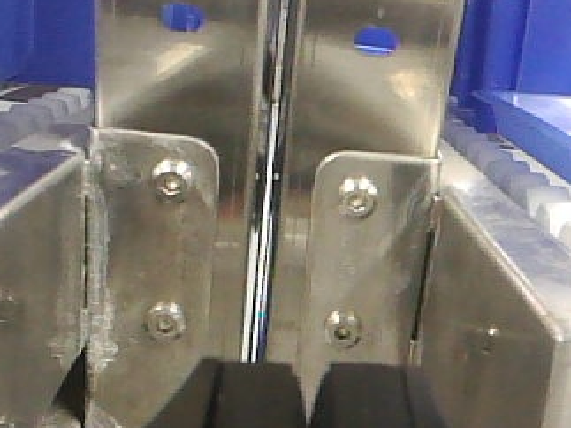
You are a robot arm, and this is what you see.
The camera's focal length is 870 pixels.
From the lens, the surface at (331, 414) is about 97 millimetres away.
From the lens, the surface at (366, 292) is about 271 millimetres away.
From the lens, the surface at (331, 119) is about 260 millimetres away.
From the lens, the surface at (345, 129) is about 264 millimetres away.
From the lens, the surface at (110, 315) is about 292 millimetres away.
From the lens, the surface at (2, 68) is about 542 millimetres away.
